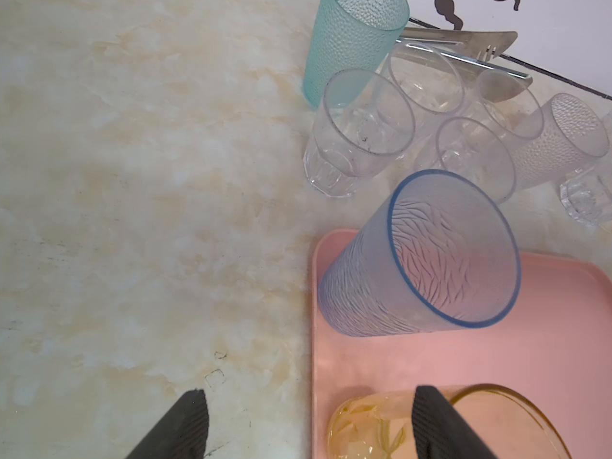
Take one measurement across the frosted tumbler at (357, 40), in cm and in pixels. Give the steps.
Real size ≈ 7.3 cm
Opposite edges: (313, 29), (391, 49)
Size in the image = √((391 − 313)² + (49 − 29)²) = 81 px
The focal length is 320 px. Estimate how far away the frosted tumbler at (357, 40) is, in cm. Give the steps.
Depth = focal length × real size ÷ size in the image = 320 × 7.3 ÷ 81 = 28.8 cm
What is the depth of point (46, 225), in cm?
24.4
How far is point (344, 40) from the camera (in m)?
0.282
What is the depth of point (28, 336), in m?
0.217
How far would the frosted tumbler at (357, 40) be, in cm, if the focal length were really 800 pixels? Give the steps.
Depth = focal length × real size ÷ size in the image = 800 × 7.3 ÷ 81 = 72.1 cm
